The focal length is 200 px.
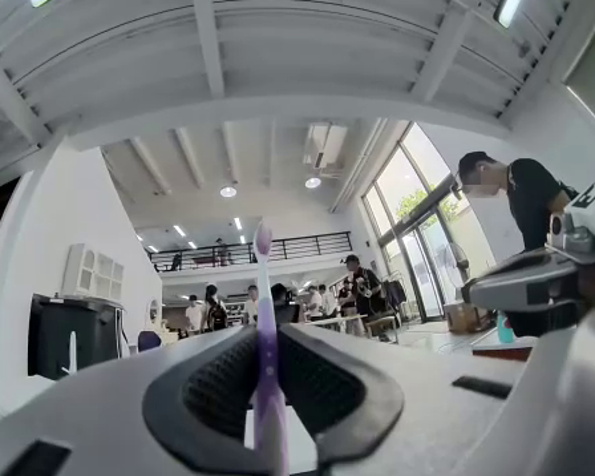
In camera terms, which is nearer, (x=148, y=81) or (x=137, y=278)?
(x=148, y=81)

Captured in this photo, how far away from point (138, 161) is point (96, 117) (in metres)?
5.060

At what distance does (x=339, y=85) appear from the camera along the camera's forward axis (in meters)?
1.465

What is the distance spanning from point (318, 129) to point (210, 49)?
460.9cm

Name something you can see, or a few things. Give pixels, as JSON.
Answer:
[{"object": "toothbrush", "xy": [266, 330]}]

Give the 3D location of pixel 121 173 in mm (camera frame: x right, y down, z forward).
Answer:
(-5653, -2095, 4810)

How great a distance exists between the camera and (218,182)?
7.150 meters

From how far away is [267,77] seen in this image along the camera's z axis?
1328 millimetres

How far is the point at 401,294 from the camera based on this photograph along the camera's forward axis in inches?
212.38

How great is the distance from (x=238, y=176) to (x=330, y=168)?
3335 millimetres

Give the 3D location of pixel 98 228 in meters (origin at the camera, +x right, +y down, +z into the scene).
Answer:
(-2.890, -0.119, 2.089)

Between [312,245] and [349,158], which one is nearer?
[349,158]

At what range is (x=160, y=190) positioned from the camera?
6180mm

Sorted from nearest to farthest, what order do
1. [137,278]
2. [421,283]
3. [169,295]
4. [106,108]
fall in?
[106,108], [137,278], [421,283], [169,295]

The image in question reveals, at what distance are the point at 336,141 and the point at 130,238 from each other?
578.4 cm

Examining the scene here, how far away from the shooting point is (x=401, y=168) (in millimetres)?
5162

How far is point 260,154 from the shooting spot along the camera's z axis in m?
6.282

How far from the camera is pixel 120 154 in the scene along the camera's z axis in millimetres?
4196
